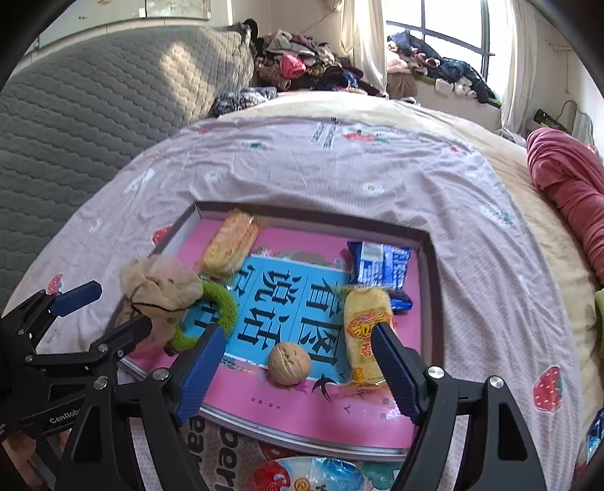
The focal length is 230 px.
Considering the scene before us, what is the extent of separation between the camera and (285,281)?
0.233 meters

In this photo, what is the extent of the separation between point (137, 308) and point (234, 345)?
0.091 m

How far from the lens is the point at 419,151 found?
43.1 centimetres

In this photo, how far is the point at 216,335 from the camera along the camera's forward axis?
4.17 inches

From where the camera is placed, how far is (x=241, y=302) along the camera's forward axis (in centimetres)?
21.9

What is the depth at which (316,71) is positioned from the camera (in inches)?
46.35

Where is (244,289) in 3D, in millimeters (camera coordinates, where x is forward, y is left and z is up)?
(229, 56, -26)

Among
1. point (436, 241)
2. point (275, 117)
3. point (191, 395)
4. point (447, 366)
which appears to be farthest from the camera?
point (275, 117)

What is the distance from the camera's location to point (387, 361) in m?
0.096

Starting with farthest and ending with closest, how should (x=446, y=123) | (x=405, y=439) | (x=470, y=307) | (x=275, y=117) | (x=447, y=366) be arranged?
1. (x=446, y=123)
2. (x=275, y=117)
3. (x=470, y=307)
4. (x=447, y=366)
5. (x=405, y=439)

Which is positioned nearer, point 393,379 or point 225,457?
point 393,379

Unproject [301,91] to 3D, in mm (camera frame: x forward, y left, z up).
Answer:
(1186, -8, 1110)

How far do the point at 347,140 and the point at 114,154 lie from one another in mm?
693

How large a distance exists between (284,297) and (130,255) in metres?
0.240

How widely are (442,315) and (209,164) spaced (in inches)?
18.05

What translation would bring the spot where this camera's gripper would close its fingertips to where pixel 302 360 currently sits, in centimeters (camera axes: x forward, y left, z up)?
(2.9, -0.1, -3.3)

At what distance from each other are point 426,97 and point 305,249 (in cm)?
255.4

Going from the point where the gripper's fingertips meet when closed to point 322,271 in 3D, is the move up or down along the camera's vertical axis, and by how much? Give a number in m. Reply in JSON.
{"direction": "up", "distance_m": 0.029}

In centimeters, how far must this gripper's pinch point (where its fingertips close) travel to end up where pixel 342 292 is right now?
7.9

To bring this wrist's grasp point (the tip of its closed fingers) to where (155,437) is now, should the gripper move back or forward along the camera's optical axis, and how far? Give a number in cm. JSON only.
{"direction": "back", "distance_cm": 8.5}

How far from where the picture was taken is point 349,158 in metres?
0.390

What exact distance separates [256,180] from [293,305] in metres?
0.226

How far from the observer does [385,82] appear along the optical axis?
1.561 metres

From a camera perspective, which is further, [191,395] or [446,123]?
[446,123]

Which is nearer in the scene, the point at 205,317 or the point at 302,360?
the point at 302,360

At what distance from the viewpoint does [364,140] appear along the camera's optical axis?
0.470 metres

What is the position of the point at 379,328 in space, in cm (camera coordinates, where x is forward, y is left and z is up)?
(11.0, -4.0, -3.2)
